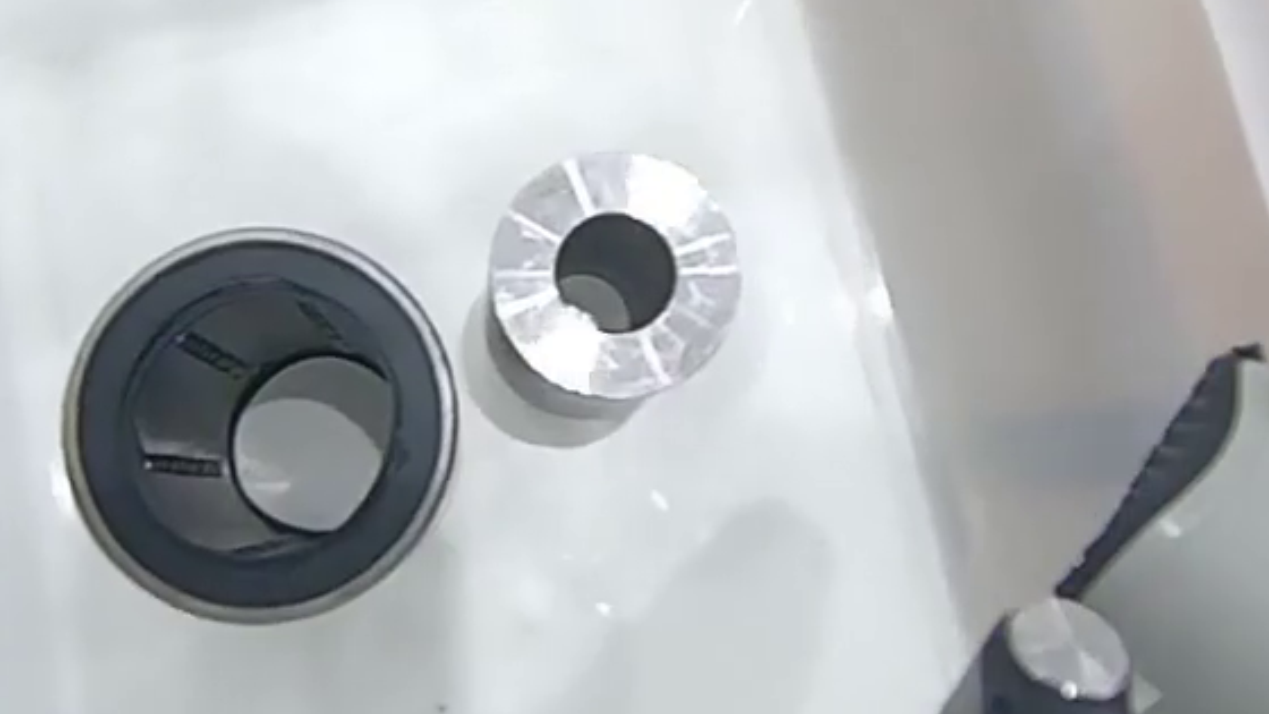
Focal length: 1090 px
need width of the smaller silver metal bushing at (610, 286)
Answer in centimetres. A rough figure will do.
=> 4 centimetres.
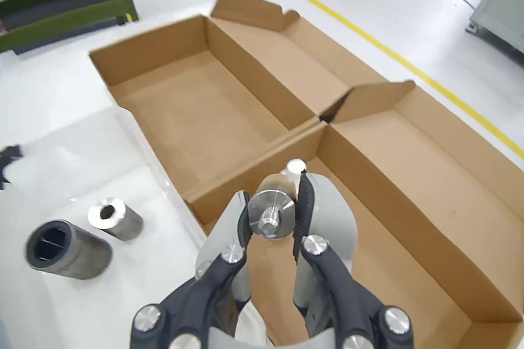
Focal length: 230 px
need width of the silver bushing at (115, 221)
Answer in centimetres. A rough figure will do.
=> 4 centimetres.
